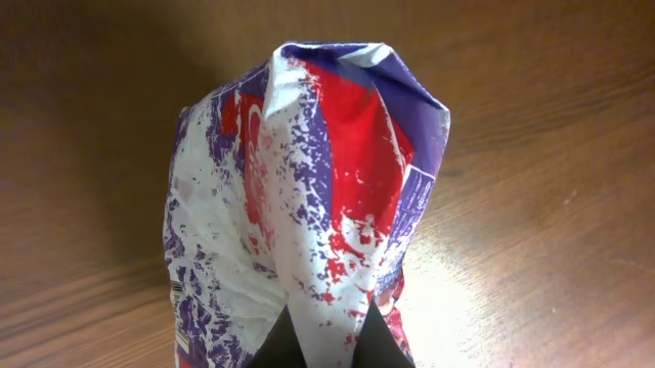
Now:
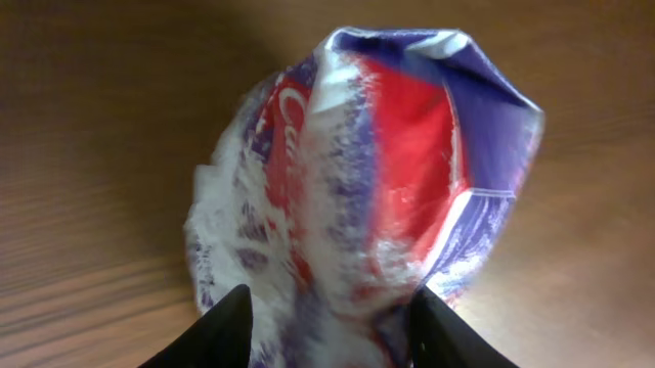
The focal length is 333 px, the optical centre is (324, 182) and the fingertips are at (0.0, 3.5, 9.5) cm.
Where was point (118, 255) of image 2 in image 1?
[92, 264]
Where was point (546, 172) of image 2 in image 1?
[487, 160]
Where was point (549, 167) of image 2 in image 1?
[489, 155]
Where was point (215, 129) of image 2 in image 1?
[170, 142]
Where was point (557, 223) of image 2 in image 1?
[502, 206]
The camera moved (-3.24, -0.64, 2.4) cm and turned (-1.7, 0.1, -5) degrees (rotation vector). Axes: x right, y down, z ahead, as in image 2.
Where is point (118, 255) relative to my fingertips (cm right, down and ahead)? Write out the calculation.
Same point in image 1: (92, 264)
Lens distortion: small
Without the rotation = (92, 264) rotated by (1.7, -0.1, 5) degrees = (87, 233)
Shift in x = 87 - 118 = -31 px
Pixels from centre = 87 - 324 = -237 px
Depth = (focal length × move right - pixels from centre × move ahead) / shift = (333 × (-3.24) - (-237) × 2.4) / (-31) = (-1078.92 - (-568.8)) / (-31) = -510.12 / (-31) = 16.5 cm
Right of the camera = (x - centre x) × depth / focal length = (118 - 324) × 16.5 / 333 = -10.2 cm
Down from the camera = (y - centre y) × depth / focal length = (255 - 182) × 16.5 / 333 = 3.6 cm
Offset = (right, down, depth) - fingertips = (-10.2, 3.6, 16.5) - (0.0, 3.5, 9.5) = (-10.2, 0.1, 7.0) cm
Is that point where the fingertips would close? no
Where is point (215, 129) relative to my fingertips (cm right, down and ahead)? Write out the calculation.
Same point in image 1: (170, 142)
Lens distortion: small
Without the rotation = (170, 142) rotated by (1.7, -0.1, 5) degrees = (173, 119)
Shift in x = 173 - 215 = -42 px
Pixels from centre = 173 - 324 = -151 px
Depth = (focal length × move right - pixels from centre × move ahead) / shift = (333 × (-3.24) - (-151) × 2.4) / (-42) = (-1078.92 - (-362.4)) / (-42) = -716.52 / (-42) = 17.1 cm
Right of the camera = (x - centre x) × depth / focal length = (215 - 324) × 17.1 / 333 = -5.6 cm
Down from the camera = (y - centre y) × depth / focal length = (129 - 182) × 17.1 / 333 = -2.7 cm
Offset = (right, down, depth) - fingertips = (-5.6, -2.7, 17.1) - (0.0, 3.5, 9.5) = (-5.6, -6.2, 7.6) cm
Is that point where the fingertips would close? no
